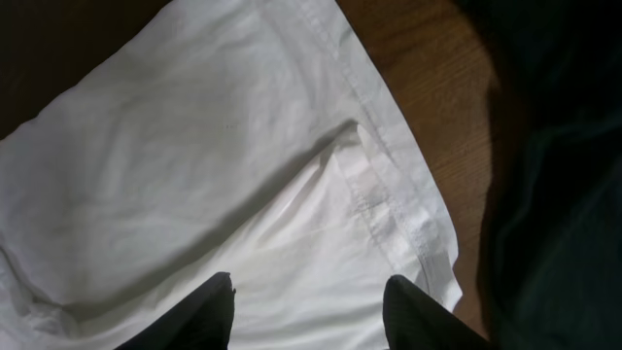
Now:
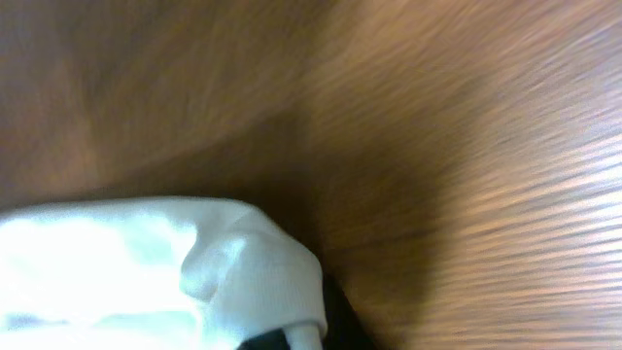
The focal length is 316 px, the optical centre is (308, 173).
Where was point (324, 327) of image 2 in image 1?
on the gripper
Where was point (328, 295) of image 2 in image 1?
on the gripper
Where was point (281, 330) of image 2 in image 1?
on the gripper
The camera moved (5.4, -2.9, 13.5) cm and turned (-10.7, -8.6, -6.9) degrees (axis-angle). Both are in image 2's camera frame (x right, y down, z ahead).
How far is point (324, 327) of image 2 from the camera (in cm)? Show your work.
In image 1: it moves with the camera, so can't triangulate
Depth by eye ≈ 6.3 cm
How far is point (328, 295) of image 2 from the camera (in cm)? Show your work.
In image 1: it moves with the camera, so can't triangulate
Depth by eye ≈ 7.6 cm
